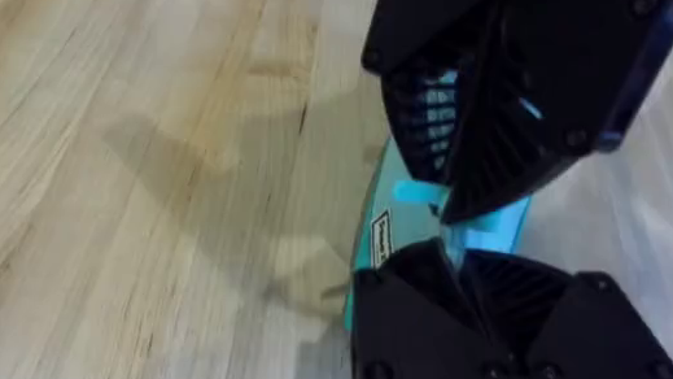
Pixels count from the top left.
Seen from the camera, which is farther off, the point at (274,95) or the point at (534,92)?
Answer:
point at (274,95)
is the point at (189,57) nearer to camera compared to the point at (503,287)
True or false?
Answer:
False.
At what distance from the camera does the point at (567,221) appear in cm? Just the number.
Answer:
31.8
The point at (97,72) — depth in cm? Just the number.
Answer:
33.2
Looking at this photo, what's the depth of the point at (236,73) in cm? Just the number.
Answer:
34.8
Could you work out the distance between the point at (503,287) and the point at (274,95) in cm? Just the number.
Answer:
23.1
